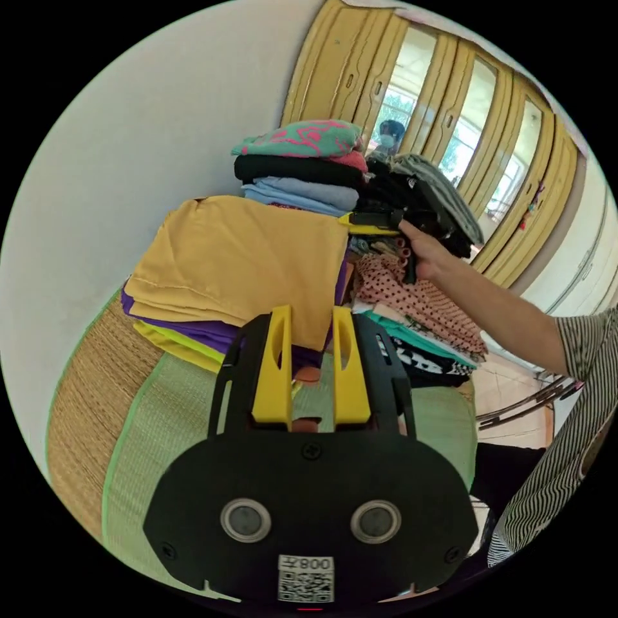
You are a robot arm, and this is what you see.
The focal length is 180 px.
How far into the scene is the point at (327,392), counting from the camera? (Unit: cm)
26.6 cm, roughly.

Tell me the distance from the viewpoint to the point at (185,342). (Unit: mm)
The depth is 228 mm.

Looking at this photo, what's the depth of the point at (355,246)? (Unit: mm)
519 mm.

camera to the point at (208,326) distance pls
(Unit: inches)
About 6.7 in from the camera.

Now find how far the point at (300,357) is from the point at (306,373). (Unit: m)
approx 0.019 m

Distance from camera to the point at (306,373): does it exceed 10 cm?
Yes

